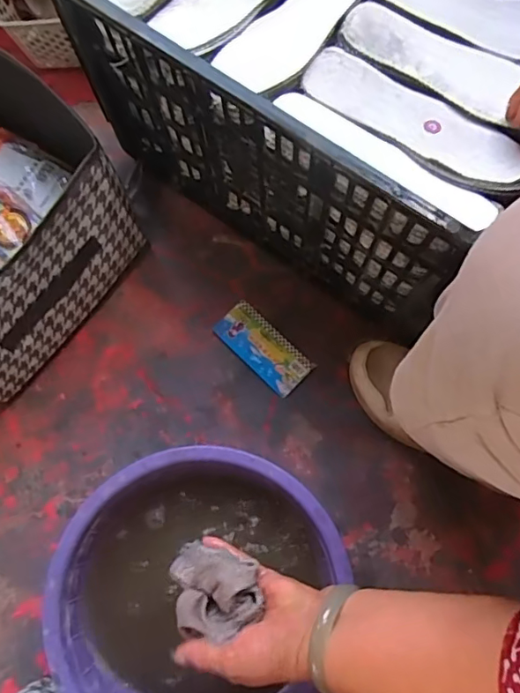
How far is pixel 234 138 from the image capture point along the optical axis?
1.685 feet

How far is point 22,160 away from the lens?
0.659 m

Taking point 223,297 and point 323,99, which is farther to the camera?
point 223,297

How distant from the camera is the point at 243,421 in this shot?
635 mm

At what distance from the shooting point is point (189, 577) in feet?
1.464

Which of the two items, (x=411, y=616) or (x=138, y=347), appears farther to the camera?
(x=138, y=347)

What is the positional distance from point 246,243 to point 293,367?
17.5 centimetres

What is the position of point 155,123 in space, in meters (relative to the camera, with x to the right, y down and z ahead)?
(-0.124, -0.264, 0.609)

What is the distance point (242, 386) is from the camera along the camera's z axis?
0.645 metres

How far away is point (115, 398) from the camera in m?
0.648

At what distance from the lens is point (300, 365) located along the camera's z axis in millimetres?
643

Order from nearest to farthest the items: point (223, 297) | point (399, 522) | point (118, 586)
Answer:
point (118, 586)
point (399, 522)
point (223, 297)

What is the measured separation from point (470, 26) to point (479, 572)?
579mm

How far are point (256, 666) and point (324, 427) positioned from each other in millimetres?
297

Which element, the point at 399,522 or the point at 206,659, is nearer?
the point at 206,659

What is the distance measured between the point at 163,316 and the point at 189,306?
0.036 m

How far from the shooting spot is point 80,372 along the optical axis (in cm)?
65.9

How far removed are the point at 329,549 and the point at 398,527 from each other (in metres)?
0.146

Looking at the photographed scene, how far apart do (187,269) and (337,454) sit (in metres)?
0.307

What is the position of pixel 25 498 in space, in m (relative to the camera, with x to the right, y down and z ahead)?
(-0.287, 0.186, 0.628)

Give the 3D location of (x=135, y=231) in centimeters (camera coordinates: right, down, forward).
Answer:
(-15.6, -14.3, 64.0)

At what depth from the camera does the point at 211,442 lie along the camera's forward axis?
633 millimetres

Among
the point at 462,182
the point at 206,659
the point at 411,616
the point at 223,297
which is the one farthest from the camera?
the point at 223,297
